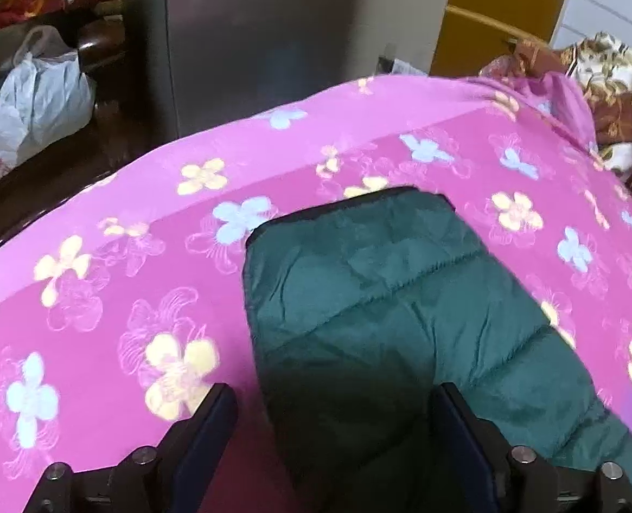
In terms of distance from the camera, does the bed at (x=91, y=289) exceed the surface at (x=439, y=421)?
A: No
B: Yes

B

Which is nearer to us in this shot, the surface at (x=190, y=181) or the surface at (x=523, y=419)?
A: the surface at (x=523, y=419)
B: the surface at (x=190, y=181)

A

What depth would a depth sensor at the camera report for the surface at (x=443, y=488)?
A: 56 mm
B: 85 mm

B

